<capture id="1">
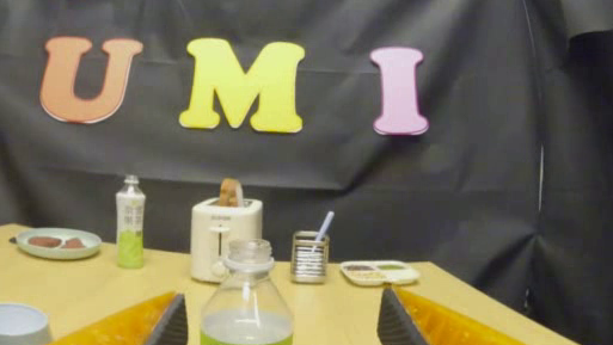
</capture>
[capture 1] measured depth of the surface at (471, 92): 99.6 cm
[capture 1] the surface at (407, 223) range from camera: 101.5 cm
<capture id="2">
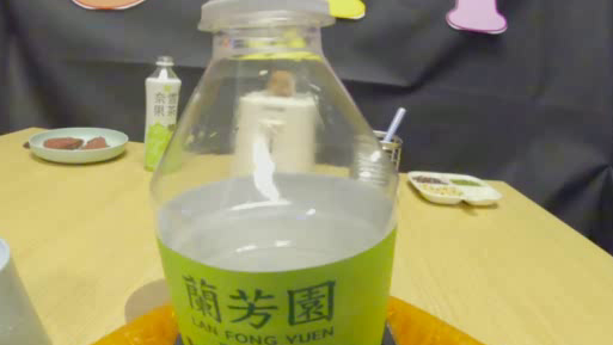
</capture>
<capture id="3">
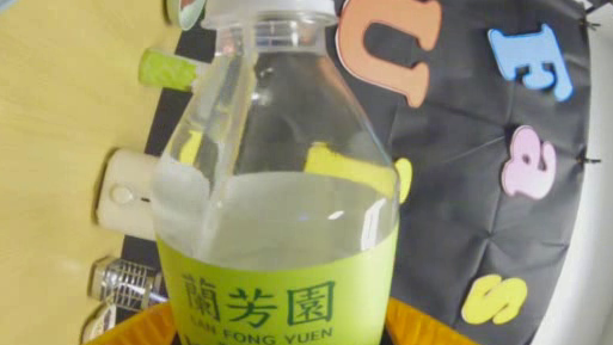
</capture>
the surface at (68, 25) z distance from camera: 35.1 cm
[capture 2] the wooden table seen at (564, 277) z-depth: 36.0 cm
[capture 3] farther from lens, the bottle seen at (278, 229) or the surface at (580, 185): The surface at (580, 185)
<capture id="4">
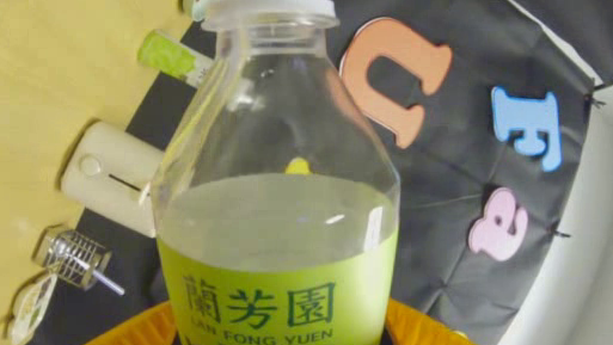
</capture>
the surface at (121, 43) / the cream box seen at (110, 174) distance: 24.9 cm
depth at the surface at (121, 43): 54.6 cm
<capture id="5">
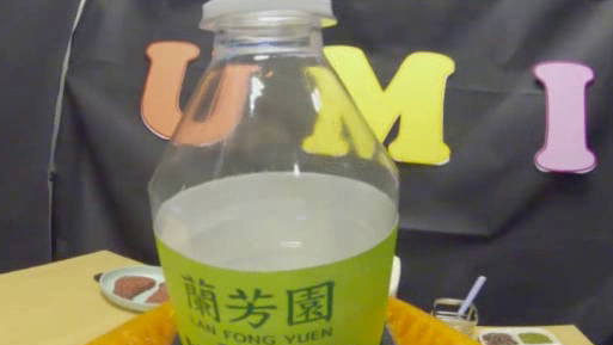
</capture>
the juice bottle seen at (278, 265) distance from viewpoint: 7.9 cm
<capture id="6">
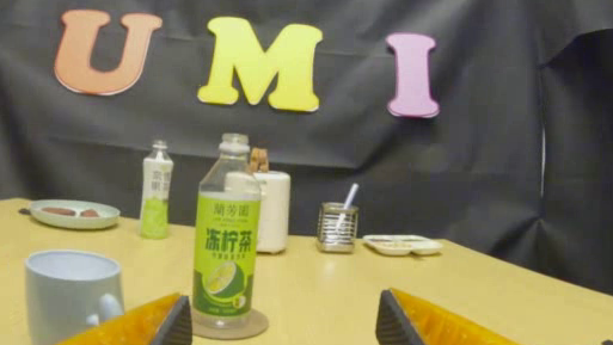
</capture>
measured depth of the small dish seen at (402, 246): 75.9 cm
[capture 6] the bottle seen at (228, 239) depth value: 33.5 cm
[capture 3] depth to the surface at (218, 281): 7.9 cm
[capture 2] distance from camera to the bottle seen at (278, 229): 8.0 cm
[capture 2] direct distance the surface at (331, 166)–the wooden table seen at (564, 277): 43.2 cm
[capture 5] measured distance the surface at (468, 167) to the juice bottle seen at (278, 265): 78.7 cm
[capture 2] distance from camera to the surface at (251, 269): 7.8 cm
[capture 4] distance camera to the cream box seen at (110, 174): 52.3 cm
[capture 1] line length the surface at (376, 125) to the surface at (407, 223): 31.6 cm
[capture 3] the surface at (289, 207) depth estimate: 7.8 cm
